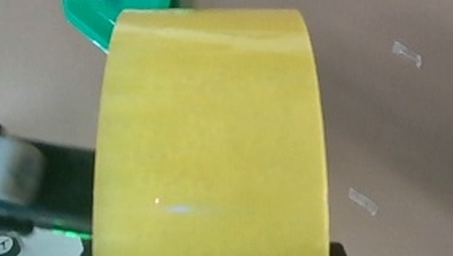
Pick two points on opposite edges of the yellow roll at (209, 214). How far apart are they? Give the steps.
Physical span ≈ 4.7 cm
Edges: (95, 214), (326, 214)
Span in pixels = 326 − 95 = 231 px
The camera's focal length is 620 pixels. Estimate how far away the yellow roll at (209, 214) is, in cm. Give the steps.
Depth = focal length × physical span ÷ span in pixels = 620 × 4.7 ÷ 231 = 12.6 cm
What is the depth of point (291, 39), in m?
0.15
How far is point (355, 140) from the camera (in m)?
0.50
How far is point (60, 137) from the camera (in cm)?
99.6
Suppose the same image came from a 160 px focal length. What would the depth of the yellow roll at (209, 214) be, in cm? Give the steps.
Depth = focal length × physical span ÷ span in pixels = 160 × 4.7 ÷ 231 = 3.3 cm
